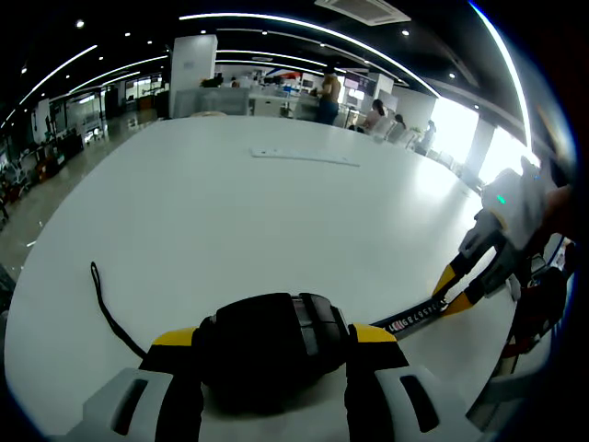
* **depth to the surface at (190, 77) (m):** 3.47
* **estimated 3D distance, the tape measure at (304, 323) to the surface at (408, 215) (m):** 0.37
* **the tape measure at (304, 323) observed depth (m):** 0.08
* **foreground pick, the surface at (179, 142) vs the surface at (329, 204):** surface at (329, 204)
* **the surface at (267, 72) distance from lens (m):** 4.41
